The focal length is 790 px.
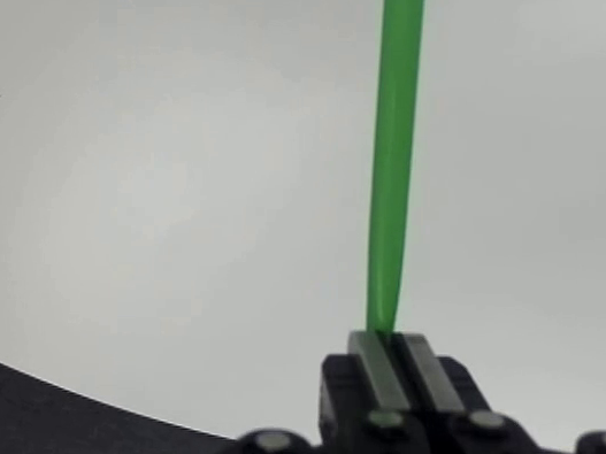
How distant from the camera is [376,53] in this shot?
1.239 feet

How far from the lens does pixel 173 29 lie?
1.203 feet

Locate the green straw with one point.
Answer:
(393, 105)

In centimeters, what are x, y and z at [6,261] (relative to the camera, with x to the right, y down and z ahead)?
(-19.7, 2.3, 50.7)

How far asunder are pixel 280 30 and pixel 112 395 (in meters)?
0.402

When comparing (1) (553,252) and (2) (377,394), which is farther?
(1) (553,252)

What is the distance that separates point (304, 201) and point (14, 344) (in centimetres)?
28.0

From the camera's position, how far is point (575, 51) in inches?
14.80

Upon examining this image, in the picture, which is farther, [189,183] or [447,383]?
[189,183]

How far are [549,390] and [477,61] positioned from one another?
339mm

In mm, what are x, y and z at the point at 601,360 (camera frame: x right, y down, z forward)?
(216, 98, 587)

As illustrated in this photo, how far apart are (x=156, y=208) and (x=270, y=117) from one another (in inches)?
3.93

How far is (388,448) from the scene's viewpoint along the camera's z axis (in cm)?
11.6

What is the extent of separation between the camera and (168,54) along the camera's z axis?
37.8cm

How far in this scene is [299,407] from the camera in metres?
0.662

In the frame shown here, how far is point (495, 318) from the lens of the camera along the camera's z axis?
0.550m

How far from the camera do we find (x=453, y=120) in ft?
1.341

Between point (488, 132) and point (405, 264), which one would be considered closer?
point (488, 132)
